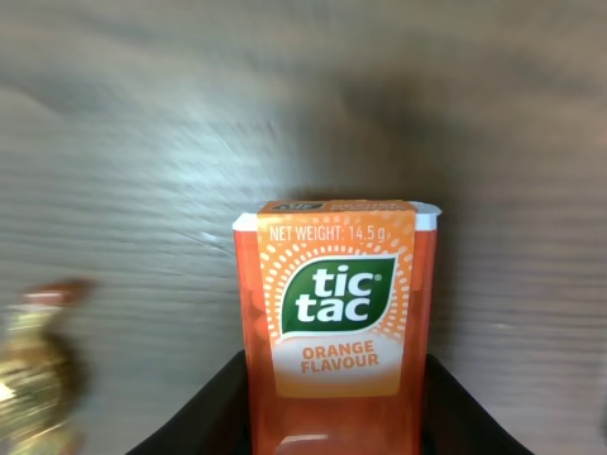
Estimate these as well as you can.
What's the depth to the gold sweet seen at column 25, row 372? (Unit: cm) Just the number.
11.8

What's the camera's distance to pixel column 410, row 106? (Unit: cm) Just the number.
10.9

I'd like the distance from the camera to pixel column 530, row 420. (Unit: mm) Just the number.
121

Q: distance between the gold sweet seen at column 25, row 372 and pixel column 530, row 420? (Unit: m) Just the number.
0.148

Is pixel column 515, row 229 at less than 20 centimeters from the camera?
Yes.

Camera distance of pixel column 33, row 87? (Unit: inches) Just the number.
4.4

